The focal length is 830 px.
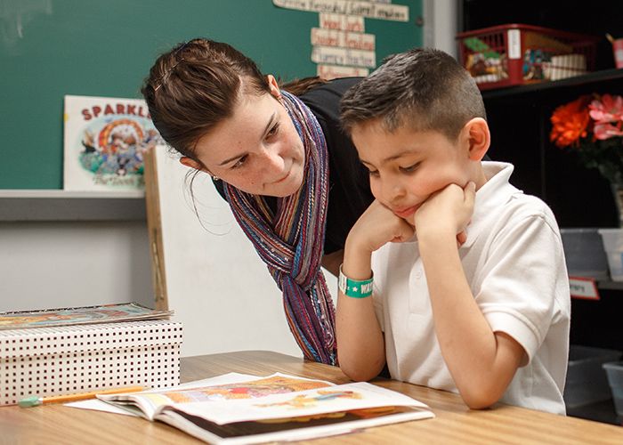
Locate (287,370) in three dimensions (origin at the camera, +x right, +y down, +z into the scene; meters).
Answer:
(-0.04, 0.23, 1.28)

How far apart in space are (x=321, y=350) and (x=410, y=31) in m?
1.81

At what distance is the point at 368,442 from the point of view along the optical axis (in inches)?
32.6

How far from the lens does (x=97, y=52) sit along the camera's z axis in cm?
239

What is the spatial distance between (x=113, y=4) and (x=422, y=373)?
169cm

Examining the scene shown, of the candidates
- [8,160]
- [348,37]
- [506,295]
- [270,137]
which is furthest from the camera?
[348,37]

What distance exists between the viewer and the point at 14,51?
2268 millimetres

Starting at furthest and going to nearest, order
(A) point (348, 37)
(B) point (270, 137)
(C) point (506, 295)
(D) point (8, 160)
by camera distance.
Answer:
(A) point (348, 37) → (D) point (8, 160) → (B) point (270, 137) → (C) point (506, 295)

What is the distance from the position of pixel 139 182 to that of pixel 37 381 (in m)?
1.39

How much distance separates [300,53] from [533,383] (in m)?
1.87

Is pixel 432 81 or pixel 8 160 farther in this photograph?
pixel 8 160

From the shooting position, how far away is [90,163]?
7.81ft

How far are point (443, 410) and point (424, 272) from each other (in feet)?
0.57

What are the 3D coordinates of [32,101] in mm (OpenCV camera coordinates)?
(-771, -336, 2297)

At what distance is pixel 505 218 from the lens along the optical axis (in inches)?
42.4

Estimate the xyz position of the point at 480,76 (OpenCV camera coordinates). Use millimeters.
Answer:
(561, -487, 2762)

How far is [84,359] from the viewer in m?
1.15

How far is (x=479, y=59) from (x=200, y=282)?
120 cm

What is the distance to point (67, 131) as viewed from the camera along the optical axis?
2.35 metres

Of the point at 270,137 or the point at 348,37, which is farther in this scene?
the point at 348,37

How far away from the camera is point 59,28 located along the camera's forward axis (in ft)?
7.65

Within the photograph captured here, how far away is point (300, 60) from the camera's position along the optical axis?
2.74m

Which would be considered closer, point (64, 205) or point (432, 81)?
point (432, 81)
